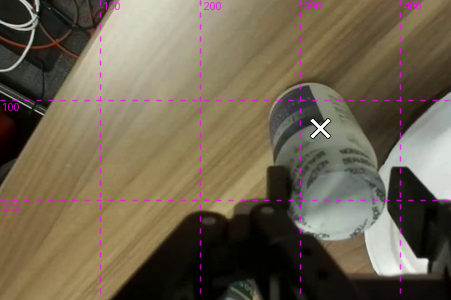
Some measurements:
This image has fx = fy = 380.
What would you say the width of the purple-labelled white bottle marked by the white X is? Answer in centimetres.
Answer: 3.6 cm
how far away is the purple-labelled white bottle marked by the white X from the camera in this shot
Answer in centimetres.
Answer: 16.6 cm
